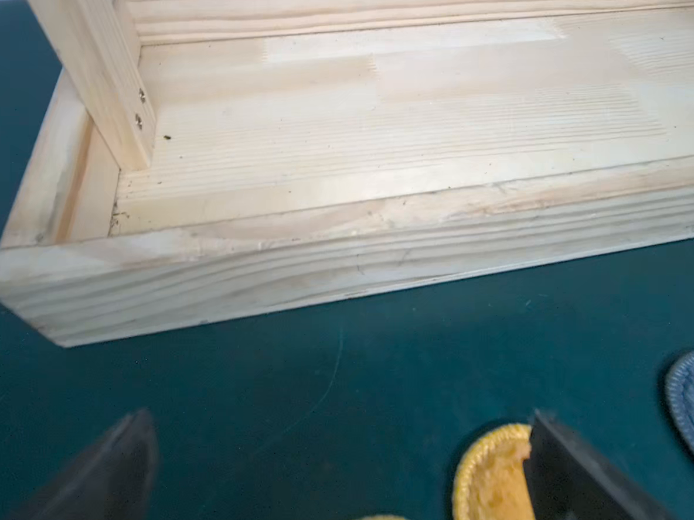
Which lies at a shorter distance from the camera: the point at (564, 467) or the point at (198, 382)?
When the point at (564, 467) and the point at (198, 382) are compared by distance to the camera, the closer is the point at (564, 467).

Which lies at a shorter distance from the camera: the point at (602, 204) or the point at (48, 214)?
When the point at (602, 204) and the point at (48, 214) are compared by distance to the camera, the closer is the point at (48, 214).

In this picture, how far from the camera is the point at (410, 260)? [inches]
From the lens, the point at (410, 260) is about 7.1 in away.

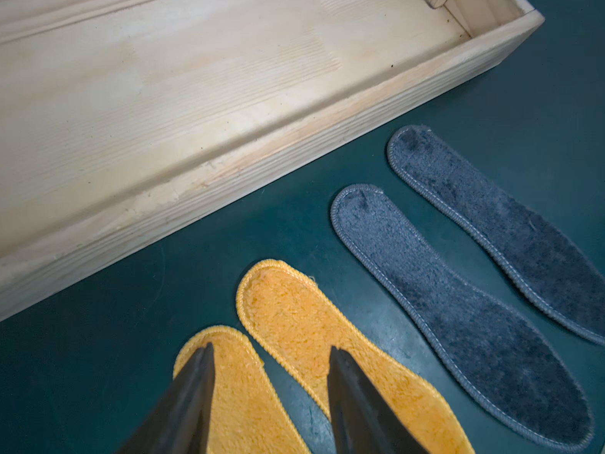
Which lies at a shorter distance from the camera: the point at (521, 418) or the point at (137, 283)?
When the point at (521, 418) and the point at (137, 283) are compared by distance to the camera, the closer is the point at (137, 283).

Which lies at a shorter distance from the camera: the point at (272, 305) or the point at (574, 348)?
When the point at (272, 305) and the point at (574, 348) are compared by distance to the camera, the closer is the point at (272, 305).

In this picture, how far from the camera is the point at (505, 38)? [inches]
From the lens, the point at (505, 38) is about 10.6 in away.

